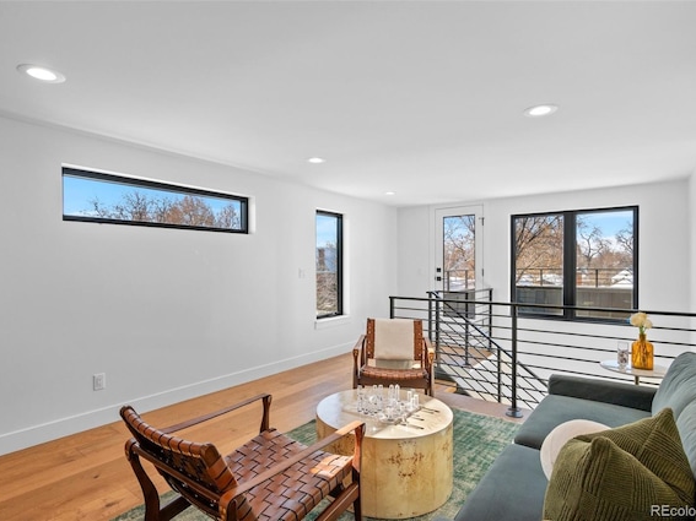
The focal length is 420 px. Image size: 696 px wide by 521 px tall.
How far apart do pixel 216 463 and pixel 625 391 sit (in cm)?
228

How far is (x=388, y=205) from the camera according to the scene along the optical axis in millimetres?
6824

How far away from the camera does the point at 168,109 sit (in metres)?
2.56

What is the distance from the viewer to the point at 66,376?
2999mm

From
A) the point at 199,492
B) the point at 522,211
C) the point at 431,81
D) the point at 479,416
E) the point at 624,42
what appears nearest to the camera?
the point at 199,492

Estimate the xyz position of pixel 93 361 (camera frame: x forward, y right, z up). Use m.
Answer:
(3.15, -1.95, -0.77)

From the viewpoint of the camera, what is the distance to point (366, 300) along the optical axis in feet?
20.7

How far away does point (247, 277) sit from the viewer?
4.36m

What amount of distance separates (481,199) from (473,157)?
254 cm

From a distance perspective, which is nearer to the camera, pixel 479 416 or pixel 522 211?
pixel 479 416

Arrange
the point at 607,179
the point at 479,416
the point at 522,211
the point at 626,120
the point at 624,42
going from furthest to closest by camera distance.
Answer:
the point at 522,211
the point at 607,179
the point at 479,416
the point at 626,120
the point at 624,42

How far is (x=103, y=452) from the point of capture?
2.74 metres

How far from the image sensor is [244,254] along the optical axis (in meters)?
4.34

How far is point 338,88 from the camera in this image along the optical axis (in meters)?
2.28

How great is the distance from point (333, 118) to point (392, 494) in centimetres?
221

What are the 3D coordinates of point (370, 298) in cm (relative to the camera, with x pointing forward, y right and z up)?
(641, 33, -58)

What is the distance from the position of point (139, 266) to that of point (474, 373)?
433 cm

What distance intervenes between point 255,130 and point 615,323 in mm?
4923

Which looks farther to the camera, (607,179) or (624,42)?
(607,179)

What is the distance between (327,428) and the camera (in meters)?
2.16

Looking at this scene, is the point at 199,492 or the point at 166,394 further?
the point at 166,394

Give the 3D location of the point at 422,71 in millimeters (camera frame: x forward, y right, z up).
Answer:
(2081, 370, 938)

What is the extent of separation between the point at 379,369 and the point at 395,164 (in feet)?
6.34
